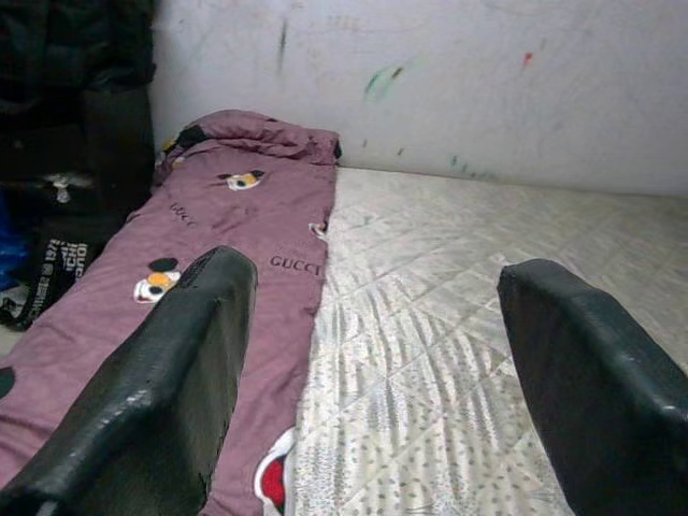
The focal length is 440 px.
i need the depth for the point at x=458, y=304
(Unit: cm)
=> ~80.9 cm.
i need the depth for the point at x=397, y=289
(Unit: cm)
=> ~83.0 cm.
i need the depth for the point at x=469, y=439
(Unit: cm)
=> ~55.6 cm.
i need the depth for the point at x=127, y=254
(Unit: cm)
=> ~82.0 cm.
i need the depth for the point at x=385, y=85
(Unit: cm)
=> ~131.1 cm.
i need the depth for the point at x=41, y=20
(Unit: cm)
=> ~84.6 cm.
Please compute the straight-line distance between the point at x=397, y=289 and the point at x=385, y=85. (Unit: cm)
=> ~74.9 cm.
The point at x=559, y=448: less than 13 cm from camera?
=> Yep.
